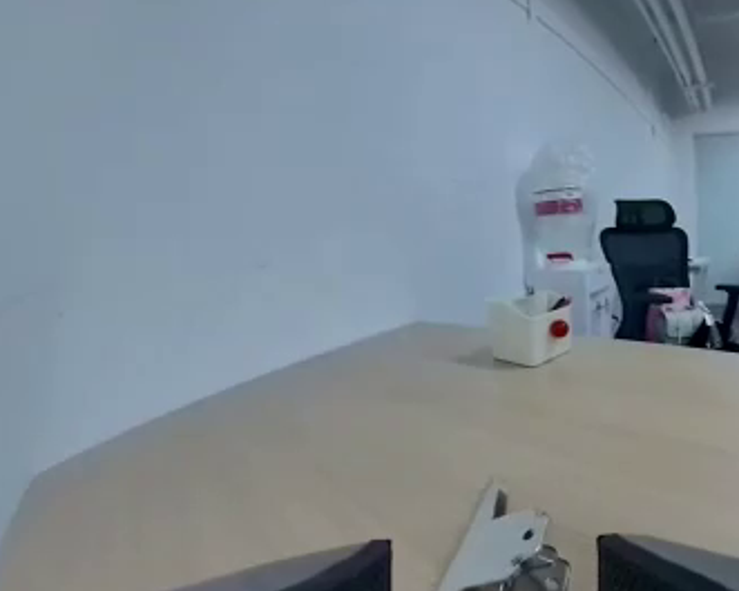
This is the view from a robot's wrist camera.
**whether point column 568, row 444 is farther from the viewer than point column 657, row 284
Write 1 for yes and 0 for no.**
0

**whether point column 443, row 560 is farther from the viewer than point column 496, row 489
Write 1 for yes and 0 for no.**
0

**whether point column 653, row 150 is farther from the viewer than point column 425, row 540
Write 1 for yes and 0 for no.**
1

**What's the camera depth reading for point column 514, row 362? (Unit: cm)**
Approx. 51.5 centimeters.

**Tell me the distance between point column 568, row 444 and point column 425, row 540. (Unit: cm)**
Approx. 17.2 centimeters.

